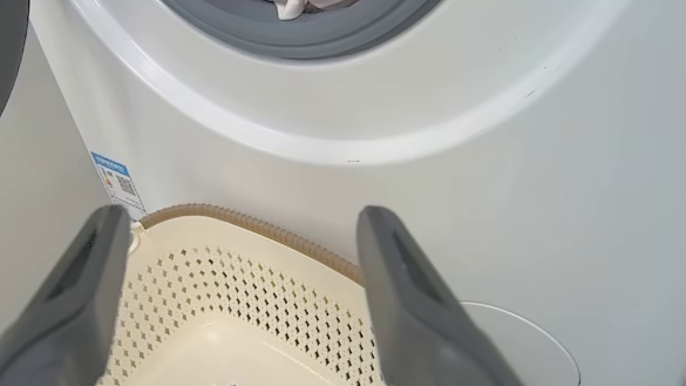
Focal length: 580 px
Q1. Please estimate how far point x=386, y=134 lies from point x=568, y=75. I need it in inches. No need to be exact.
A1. Roughly 5 inches in a straight line.

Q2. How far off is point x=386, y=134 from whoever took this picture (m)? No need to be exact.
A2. Its depth is about 0.39 meters.

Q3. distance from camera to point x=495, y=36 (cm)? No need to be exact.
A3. Close to 31 centimeters.

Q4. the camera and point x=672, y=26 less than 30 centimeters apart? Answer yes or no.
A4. yes

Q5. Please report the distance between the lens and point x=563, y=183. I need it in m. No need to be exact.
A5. The camera is 0.33 meters from point x=563, y=183.

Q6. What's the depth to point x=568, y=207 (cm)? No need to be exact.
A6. 34 centimeters or so.

